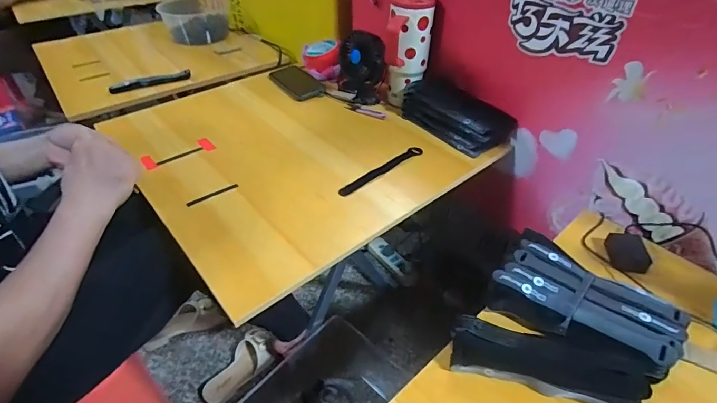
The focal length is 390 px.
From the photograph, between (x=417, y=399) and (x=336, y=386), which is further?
(x=336, y=386)

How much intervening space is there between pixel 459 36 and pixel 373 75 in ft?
0.660

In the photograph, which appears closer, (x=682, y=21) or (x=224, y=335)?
(x=682, y=21)

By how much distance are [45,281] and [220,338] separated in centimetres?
65.6

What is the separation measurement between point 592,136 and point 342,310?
738 mm

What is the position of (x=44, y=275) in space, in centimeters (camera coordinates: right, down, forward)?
(-35.3, 8.3, 43.6)

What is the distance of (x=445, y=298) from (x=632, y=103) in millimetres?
732

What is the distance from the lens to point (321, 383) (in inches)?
36.43

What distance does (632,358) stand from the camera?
433 millimetres

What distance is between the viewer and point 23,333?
405 mm

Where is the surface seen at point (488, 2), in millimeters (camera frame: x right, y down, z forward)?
(256, -392, 767)

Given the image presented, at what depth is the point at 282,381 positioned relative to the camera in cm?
90.5

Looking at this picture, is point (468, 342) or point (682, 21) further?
point (682, 21)

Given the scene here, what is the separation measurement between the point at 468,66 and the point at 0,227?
0.826 m

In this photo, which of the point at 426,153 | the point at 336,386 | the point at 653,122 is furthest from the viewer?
the point at 336,386

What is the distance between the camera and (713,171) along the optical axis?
1.870ft

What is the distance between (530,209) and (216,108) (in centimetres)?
72.1

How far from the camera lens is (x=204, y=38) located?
1506 mm

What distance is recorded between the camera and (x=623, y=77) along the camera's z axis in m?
0.620

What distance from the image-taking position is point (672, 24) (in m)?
0.557

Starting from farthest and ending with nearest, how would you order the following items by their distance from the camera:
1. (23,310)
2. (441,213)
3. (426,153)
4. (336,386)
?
(441,213), (336,386), (426,153), (23,310)

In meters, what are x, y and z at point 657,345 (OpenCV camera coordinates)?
(0.334, 0.160, 0.435)

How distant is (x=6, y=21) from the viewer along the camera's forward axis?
206.4 cm
